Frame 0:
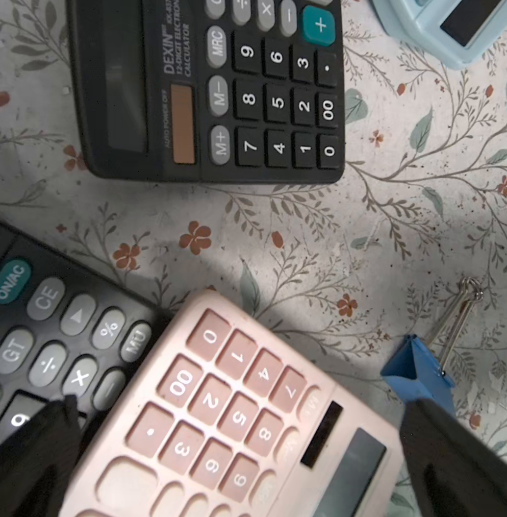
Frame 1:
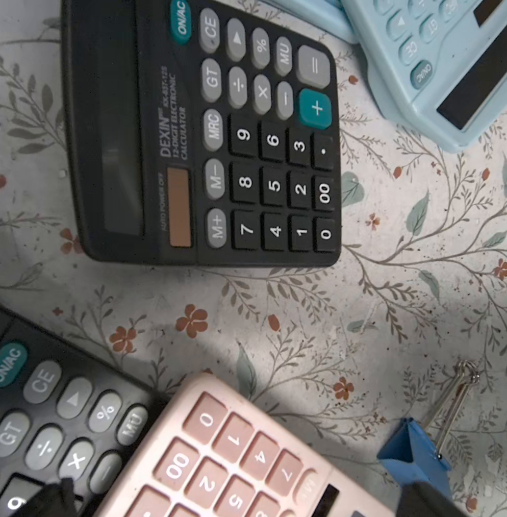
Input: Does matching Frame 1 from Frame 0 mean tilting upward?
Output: Yes
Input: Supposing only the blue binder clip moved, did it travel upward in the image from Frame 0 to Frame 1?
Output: No
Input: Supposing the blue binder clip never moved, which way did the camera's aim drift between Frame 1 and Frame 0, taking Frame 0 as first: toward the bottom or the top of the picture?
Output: The top
